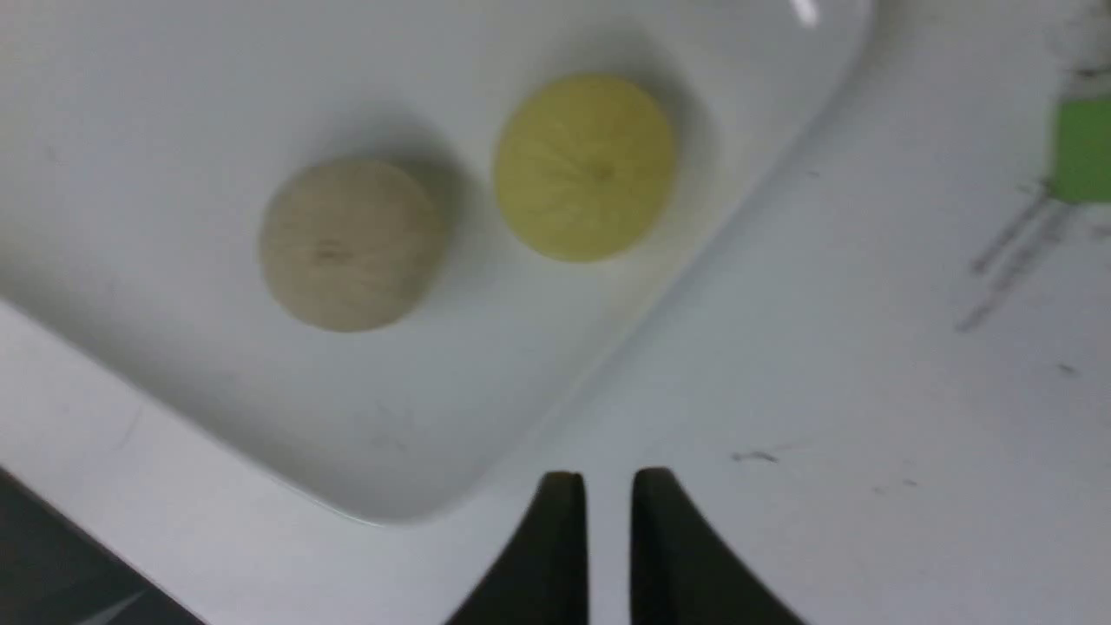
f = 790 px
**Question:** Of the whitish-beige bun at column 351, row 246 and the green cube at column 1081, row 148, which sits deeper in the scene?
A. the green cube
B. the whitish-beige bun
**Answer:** A

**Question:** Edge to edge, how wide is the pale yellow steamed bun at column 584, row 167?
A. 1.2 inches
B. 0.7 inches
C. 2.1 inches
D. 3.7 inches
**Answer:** C

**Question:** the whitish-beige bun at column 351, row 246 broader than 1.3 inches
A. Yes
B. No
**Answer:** A

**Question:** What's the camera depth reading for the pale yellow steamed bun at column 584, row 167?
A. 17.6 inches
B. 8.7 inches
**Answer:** B

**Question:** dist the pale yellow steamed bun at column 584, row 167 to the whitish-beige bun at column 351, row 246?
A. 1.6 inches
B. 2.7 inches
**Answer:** B

